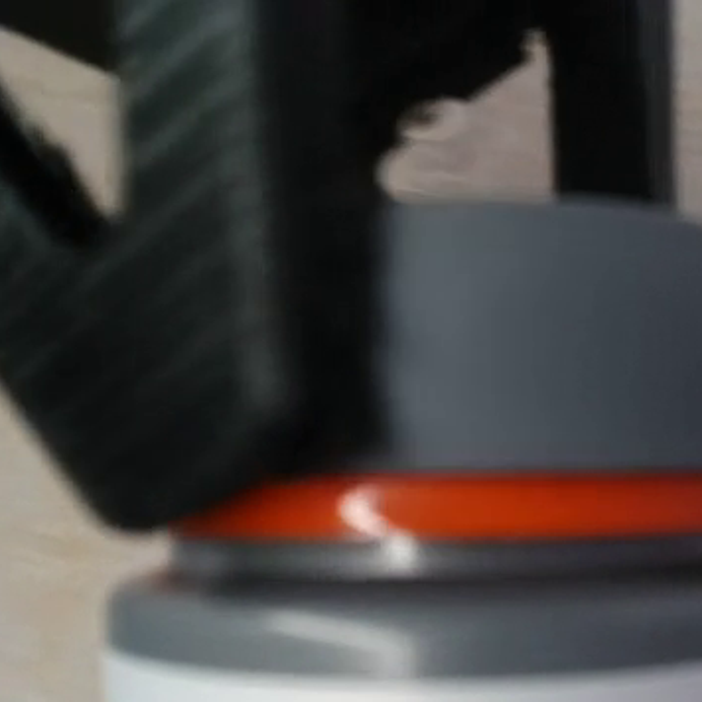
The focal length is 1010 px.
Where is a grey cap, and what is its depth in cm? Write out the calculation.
Pixel: (562, 336)
Opposite edges: (575, 204), (575, 470)
Apparent span = 470 - 204 = 266 px
Actual span ≈ 1.4 cm
Distance = focal length × actual span / apparent span = 1010 × 1.4 / 266 = 5.3 cm
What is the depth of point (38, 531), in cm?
37.7
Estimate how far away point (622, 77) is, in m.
0.10
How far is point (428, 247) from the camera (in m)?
0.05
